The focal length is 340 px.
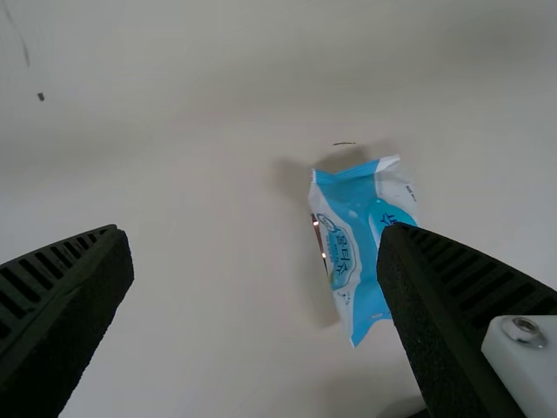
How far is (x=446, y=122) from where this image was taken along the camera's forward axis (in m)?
0.347

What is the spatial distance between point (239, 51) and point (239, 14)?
3.7 centimetres

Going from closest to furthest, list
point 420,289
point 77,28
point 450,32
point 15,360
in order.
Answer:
point 15,360, point 420,289, point 77,28, point 450,32

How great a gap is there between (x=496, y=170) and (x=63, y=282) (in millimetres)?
396

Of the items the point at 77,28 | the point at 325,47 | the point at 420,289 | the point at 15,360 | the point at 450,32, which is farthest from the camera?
the point at 450,32

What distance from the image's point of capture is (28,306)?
7.7 centimetres

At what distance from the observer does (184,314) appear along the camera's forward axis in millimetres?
271

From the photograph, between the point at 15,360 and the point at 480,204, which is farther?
the point at 480,204

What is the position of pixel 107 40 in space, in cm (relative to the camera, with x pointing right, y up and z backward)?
(-14.3, 13.6, -28.0)

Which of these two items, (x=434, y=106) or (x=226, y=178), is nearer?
(x=226, y=178)

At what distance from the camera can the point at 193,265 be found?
0.908 feet

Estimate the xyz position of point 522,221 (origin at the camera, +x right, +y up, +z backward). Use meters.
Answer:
(0.258, -0.019, -0.356)

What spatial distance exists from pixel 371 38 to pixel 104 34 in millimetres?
246

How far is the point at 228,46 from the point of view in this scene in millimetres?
303

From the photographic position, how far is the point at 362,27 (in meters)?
0.337

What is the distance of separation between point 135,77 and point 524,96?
40.5 centimetres

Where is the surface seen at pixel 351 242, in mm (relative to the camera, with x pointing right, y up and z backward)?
(55, -30, -259)

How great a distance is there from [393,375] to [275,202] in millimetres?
190

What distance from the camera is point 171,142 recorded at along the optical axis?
0.929 feet

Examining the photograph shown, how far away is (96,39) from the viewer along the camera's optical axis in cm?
27.8

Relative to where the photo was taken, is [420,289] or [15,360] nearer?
[15,360]

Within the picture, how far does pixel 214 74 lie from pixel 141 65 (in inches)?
2.40

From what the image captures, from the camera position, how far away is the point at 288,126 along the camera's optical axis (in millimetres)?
308
